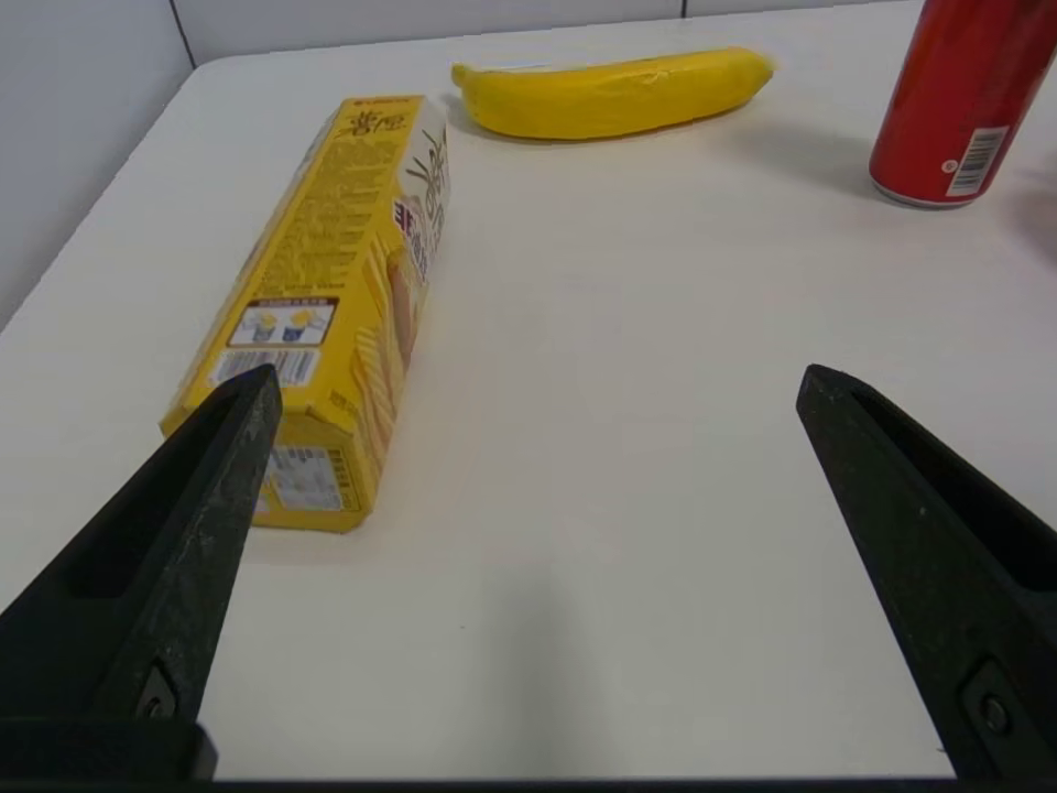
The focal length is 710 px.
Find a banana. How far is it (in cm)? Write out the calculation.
Pixel: (614, 93)
Edge pixels: (464, 105), (762, 87)
Span in pixels = √((762 - 464)² + (105 - 87)²) = 299 px
True span ≈ 18.1 cm
Distance = focal length · true span / span in pixels = 710 · 18.1 / 299 = 43.0 cm
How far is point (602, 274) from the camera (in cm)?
33.3
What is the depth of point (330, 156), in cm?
30.6
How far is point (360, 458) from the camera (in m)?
0.222
